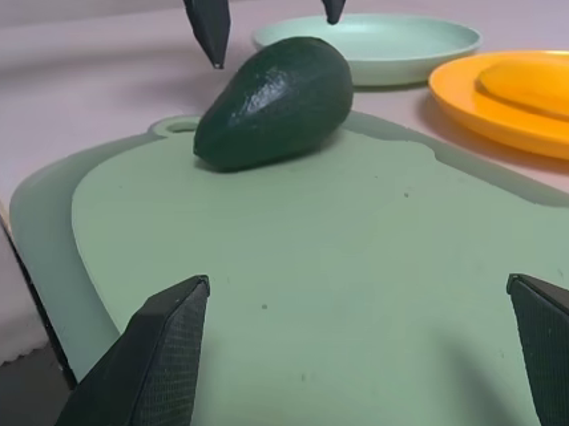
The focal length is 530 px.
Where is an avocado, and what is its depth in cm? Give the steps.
Position in the image: (286, 100)
Edge pixels: (216, 169), (336, 50)
Apparent span = √((336 - 216)² + (169 - 50)²) = 169 px
Real span ≈ 9.0 cm
Depth = focal length · real span / apparent span = 530 · 9.0 / 169 = 28.2 cm
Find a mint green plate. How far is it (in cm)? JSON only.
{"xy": [383, 40], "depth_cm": 48.0}
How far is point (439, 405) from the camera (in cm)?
15.2
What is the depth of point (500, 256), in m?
0.212
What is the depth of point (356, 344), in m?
0.172
